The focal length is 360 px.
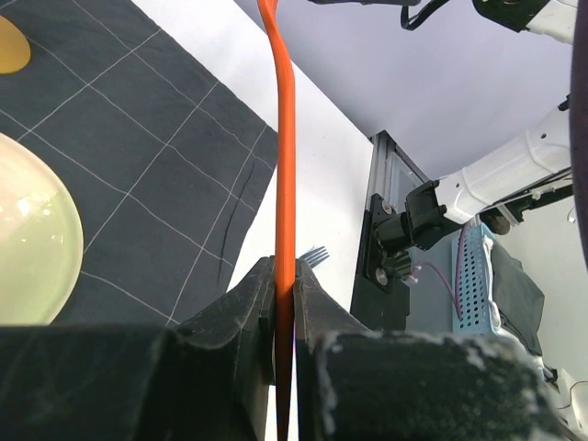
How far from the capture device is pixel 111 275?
12.57 inches

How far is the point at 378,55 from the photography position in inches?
27.42

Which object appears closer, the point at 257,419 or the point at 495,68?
the point at 257,419

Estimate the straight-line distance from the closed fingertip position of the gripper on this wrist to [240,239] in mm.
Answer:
294

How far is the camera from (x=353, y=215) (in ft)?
2.067

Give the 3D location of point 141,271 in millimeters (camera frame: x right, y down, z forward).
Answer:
(-148, 45, 340)

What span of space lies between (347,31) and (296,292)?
2.282ft

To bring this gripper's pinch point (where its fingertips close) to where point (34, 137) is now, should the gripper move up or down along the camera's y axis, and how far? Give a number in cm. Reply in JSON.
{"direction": "up", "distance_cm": 9.4}

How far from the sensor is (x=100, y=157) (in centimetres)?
35.6

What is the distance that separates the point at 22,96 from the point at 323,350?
0.411m

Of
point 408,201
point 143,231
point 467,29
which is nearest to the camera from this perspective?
point 143,231

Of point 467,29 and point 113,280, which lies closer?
point 113,280

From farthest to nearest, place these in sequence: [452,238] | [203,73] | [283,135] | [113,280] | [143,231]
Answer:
1. [452,238]
2. [203,73]
3. [143,231]
4. [113,280]
5. [283,135]

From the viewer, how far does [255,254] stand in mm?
447

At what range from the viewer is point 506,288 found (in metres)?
0.717

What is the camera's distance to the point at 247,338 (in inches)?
2.62

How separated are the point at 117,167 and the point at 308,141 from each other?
1.112ft

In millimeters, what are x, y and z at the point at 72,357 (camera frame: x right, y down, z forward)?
(-20, 12, 32)

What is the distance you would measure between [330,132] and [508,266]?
47.7cm

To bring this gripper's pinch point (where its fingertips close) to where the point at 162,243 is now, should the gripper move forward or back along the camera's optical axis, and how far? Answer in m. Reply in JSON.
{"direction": "forward", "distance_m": 0.216}

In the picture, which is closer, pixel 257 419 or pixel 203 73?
pixel 257 419

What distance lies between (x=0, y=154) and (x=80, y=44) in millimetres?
171

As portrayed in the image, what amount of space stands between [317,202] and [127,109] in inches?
11.72

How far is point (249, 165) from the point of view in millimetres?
496

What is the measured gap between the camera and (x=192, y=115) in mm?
462

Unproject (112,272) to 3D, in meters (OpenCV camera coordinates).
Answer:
(-0.166, 0.043, 0.321)

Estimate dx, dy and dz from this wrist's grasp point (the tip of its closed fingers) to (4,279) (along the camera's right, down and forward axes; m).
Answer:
(-0.213, 0.025, 0.113)
